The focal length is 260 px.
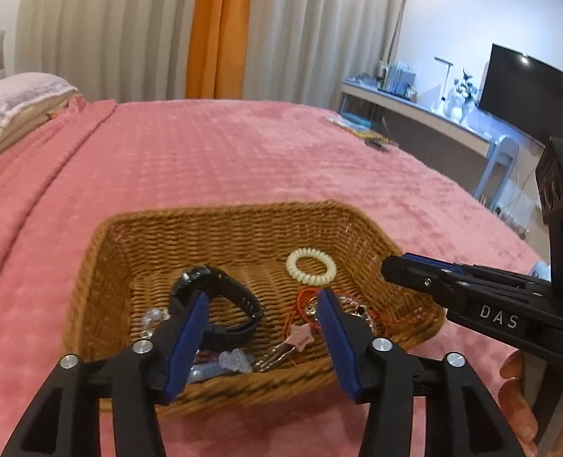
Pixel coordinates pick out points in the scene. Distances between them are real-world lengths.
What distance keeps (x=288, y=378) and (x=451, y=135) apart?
151.5 cm

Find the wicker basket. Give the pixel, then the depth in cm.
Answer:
(128,246), 22.4 cm

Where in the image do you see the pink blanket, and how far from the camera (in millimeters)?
[220, 153], 539 millimeters

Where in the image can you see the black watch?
(217, 301)

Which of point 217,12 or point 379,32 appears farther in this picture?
point 379,32

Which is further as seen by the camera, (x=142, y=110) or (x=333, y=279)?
(x=142, y=110)

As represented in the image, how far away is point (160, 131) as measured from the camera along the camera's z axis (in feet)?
2.084

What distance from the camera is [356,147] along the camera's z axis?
77.0 centimetres

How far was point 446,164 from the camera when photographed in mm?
1429

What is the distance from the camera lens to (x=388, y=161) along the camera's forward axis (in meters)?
0.728

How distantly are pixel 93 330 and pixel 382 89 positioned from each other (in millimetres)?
2283

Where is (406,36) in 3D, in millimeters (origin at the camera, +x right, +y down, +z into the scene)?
(1169, -1726, 1691)

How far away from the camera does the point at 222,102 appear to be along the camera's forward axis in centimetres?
109.1

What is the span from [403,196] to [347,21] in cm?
201.0

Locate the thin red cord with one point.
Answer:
(301, 297)

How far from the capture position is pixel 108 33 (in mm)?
1061

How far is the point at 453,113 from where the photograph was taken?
1.502m

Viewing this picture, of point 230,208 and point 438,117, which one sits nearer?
point 230,208

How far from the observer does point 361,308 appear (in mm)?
228

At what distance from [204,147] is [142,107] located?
0.593 m

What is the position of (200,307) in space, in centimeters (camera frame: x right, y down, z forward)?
(-3.5, 3.5, 10.7)
